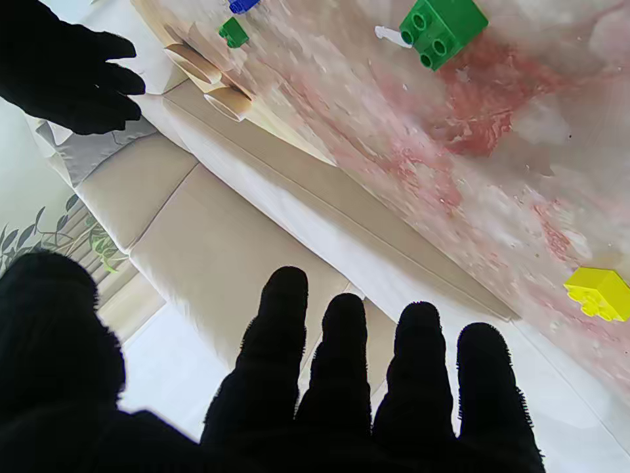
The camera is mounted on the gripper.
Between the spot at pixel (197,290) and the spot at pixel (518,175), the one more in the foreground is the spot at pixel (518,175).
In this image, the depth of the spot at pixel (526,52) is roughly 17 cm.
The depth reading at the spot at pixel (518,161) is 23 cm.
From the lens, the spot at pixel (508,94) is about 20 cm away.
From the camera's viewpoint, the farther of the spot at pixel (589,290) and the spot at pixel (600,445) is the spot at pixel (600,445).
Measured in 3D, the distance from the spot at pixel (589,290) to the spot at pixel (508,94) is 15 cm.
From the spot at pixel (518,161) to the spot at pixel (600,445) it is 39 cm.
